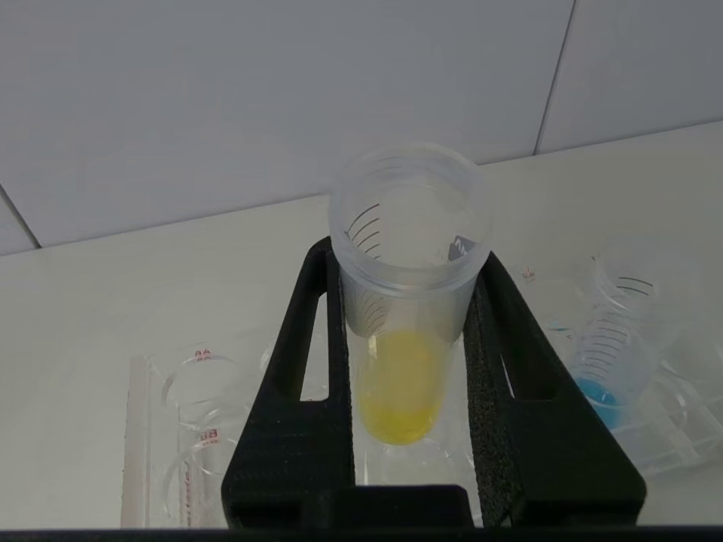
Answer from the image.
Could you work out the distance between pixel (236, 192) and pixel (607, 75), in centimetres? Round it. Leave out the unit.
30
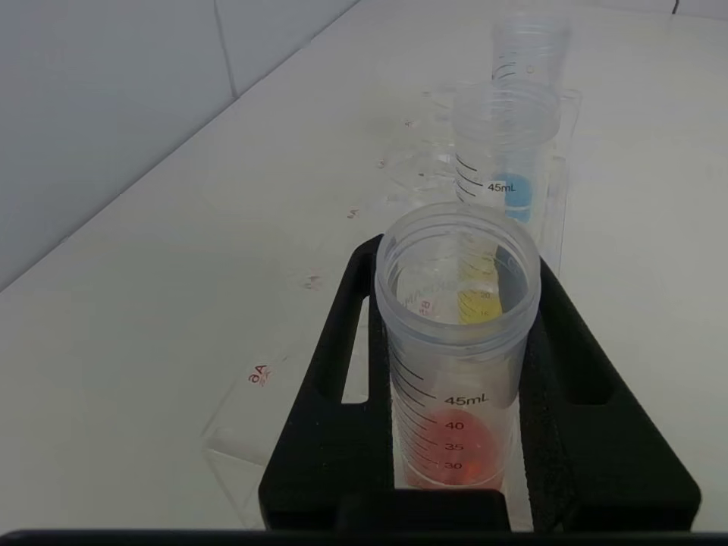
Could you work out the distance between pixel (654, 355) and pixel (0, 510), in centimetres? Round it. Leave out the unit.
27
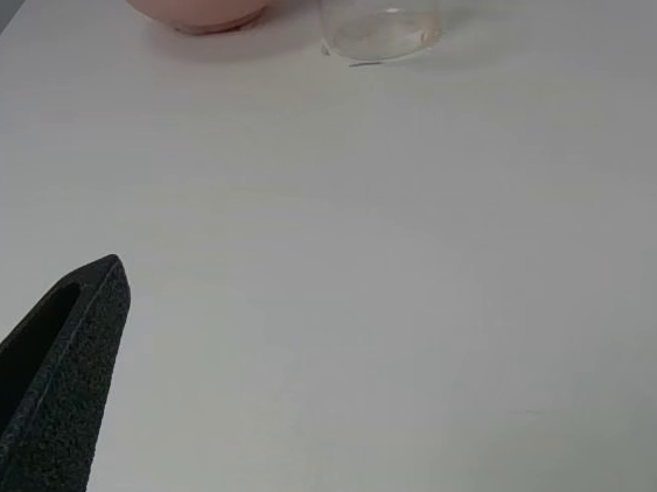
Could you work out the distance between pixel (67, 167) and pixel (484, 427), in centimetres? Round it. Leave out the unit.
29
